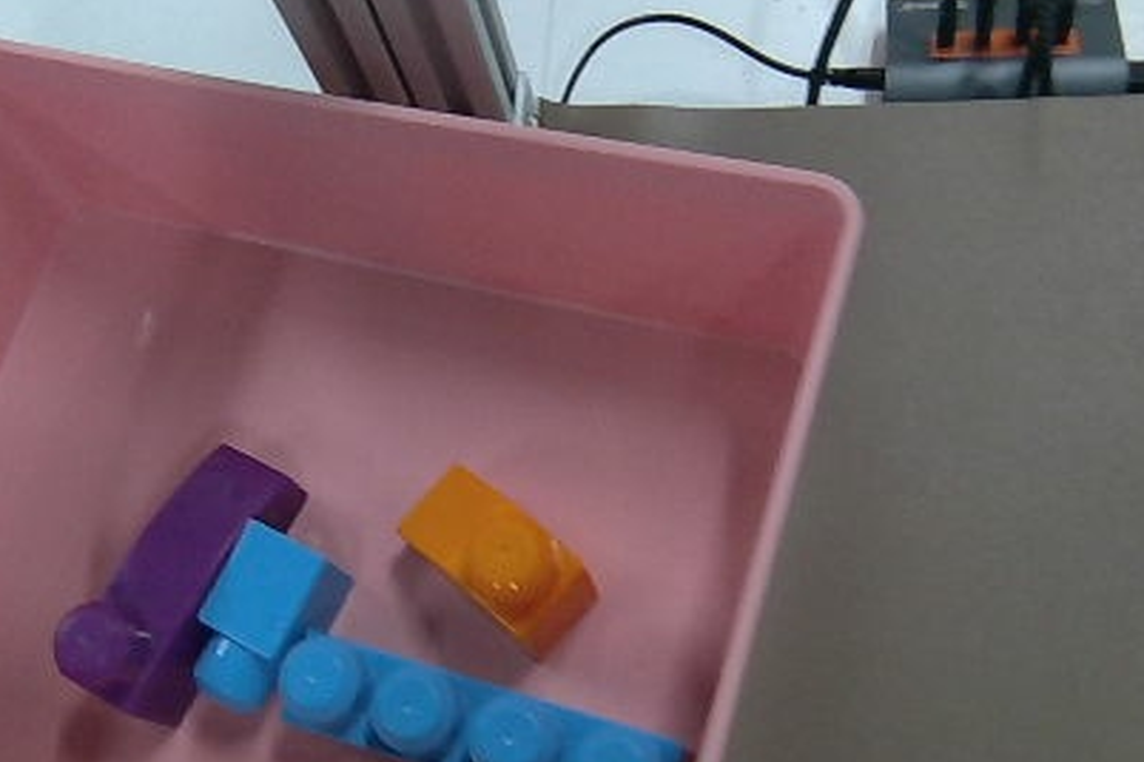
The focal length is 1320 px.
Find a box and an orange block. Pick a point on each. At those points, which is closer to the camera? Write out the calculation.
Box: pixel (83, 274), depth: about 52.4 cm
Orange block: pixel (519, 572), depth: about 38.5 cm
Compare the depths: 38.5 < 52.4
Answer: orange block
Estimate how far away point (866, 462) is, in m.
0.432
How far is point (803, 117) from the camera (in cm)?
47.7
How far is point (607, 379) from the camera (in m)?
0.459
